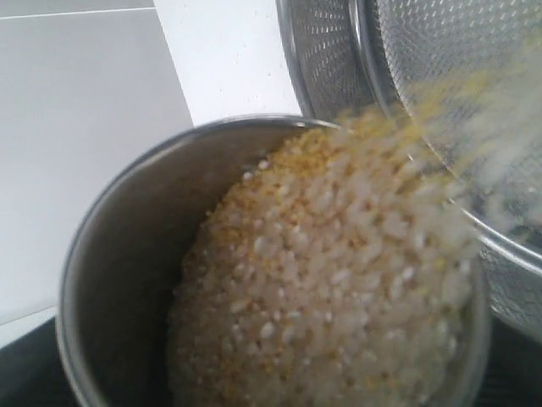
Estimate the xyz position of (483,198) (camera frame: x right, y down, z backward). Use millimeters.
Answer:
(87, 6, -172)

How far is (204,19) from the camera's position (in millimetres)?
378

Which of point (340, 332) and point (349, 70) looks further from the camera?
point (349, 70)

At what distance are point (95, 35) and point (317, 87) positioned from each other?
2.395ft

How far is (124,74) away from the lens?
80.2 centimetres

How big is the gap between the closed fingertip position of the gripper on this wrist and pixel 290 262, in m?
0.038

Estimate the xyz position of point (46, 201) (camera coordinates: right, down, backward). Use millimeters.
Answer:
(-373, 28, -702)

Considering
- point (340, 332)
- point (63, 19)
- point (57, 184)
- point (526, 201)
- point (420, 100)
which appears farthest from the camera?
point (63, 19)

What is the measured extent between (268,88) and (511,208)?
0.199m

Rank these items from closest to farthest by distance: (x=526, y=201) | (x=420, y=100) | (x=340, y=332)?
(x=340, y=332) → (x=526, y=201) → (x=420, y=100)

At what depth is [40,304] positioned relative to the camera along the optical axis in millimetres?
673

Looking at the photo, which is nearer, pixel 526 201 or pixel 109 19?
pixel 526 201

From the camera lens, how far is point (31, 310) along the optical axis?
66.5 cm

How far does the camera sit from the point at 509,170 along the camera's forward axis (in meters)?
0.161

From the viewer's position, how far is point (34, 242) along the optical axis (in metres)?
0.683

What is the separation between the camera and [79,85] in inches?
29.84

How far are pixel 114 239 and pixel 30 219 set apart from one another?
0.697 metres

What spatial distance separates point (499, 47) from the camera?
0.156 m

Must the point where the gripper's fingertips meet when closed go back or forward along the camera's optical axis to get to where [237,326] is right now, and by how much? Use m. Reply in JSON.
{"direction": "back", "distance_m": 0.037}

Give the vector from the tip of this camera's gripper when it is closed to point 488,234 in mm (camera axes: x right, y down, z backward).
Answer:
(86, -12, -50)

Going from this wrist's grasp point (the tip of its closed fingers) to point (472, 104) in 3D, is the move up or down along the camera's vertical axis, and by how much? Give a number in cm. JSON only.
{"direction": "up", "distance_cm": 6.4}

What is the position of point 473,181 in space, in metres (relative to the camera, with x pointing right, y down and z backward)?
(0.085, -0.002, -0.175)

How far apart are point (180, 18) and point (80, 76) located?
0.419 metres

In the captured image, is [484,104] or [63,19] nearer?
[484,104]

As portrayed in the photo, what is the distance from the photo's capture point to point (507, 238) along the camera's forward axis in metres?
0.164

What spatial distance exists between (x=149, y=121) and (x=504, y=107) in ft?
2.397

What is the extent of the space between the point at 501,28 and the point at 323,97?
72 mm
